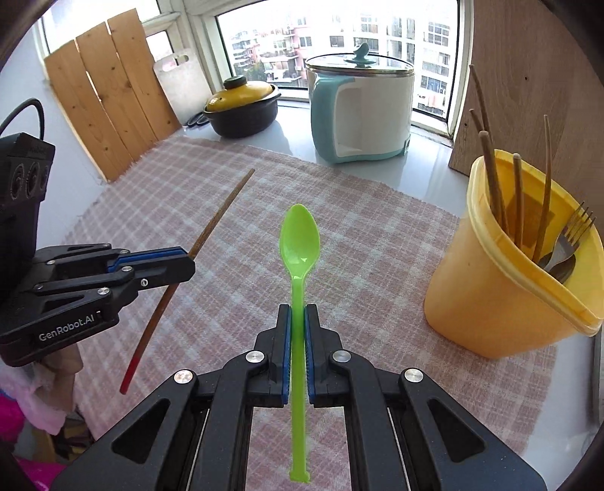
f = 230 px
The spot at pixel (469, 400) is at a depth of 0.139 meters.
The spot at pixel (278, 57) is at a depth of 0.458 meters.
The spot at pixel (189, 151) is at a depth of 0.441 meters.
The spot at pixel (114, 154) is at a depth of 0.432 meters.
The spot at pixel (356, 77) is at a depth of 0.219 meters.
